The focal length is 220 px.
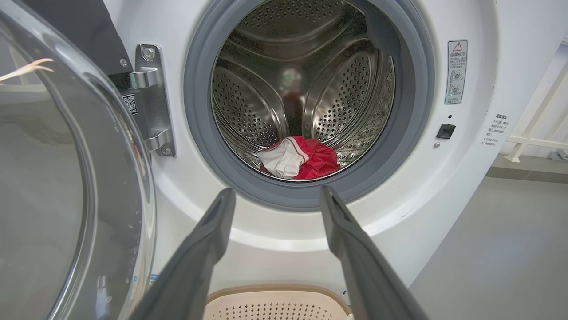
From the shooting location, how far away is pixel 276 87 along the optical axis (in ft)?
1.88

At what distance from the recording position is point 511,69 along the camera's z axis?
240 millimetres

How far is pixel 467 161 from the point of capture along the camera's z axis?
299 millimetres

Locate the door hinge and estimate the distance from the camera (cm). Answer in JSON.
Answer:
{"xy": [151, 98], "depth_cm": 24.7}

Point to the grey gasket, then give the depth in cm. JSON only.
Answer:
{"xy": [199, 115], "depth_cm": 27.1}

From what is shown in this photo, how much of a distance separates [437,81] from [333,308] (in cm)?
37.6

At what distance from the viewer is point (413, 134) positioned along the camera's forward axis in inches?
11.59

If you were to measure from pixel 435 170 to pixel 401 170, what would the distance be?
0.05 m

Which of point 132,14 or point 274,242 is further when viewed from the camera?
point 274,242

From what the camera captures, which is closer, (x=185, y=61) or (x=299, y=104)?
(x=185, y=61)

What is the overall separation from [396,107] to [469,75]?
92mm

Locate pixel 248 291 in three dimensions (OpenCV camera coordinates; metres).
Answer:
(-0.059, 0.244, 0.382)

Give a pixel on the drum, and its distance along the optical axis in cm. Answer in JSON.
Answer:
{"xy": [306, 89], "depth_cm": 57.8}

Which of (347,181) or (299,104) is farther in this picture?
(299,104)

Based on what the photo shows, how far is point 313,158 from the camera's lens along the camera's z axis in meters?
0.44

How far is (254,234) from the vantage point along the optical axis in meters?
0.37

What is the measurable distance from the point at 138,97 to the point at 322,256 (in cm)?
36.2

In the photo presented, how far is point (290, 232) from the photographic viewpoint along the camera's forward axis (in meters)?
0.37

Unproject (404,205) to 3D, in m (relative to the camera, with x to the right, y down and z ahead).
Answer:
(0.196, 0.083, 0.344)

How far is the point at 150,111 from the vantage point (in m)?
0.25

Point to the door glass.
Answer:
(58, 177)
